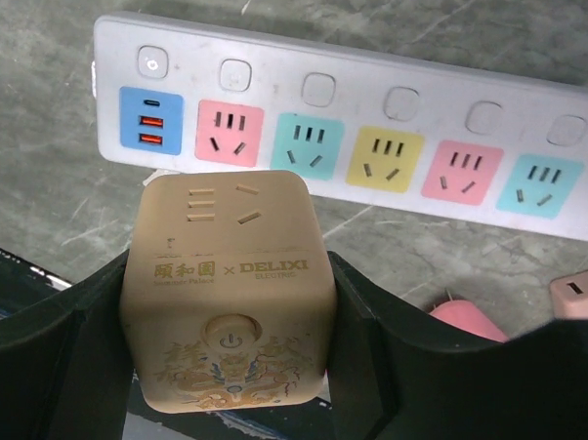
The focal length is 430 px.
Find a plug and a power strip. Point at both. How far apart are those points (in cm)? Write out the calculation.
Plug: pixel (229, 294), depth ≈ 10.3 cm
Power strip: pixel (410, 135), depth ≈ 21.7 cm
Offset in the image plane ≈ 10.4 cm
Depth offset = 21.7 − 10.3 = 11.4 cm
Total distance = √(offset in the image plane² + depth offset²) = √(10.4² + 11.4²) = 15.4 cm
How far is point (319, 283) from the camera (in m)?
0.105
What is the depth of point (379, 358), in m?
0.071
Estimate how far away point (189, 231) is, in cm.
11.8
